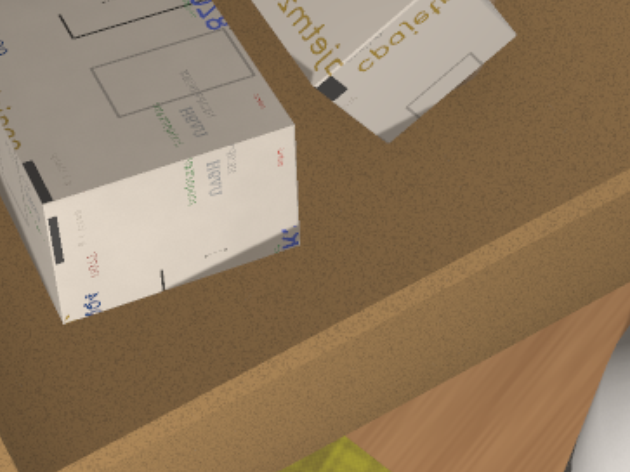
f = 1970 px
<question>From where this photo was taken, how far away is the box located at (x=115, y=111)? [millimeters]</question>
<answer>750 millimeters</answer>
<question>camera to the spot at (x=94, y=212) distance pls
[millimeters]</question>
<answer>727 millimeters</answer>
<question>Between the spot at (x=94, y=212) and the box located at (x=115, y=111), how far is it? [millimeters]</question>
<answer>45 millimeters</answer>
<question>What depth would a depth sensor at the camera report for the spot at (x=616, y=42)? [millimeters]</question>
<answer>882 millimeters</answer>
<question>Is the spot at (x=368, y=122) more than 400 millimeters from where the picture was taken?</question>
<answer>Yep</answer>
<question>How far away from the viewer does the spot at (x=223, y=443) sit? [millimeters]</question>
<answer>737 millimeters</answer>
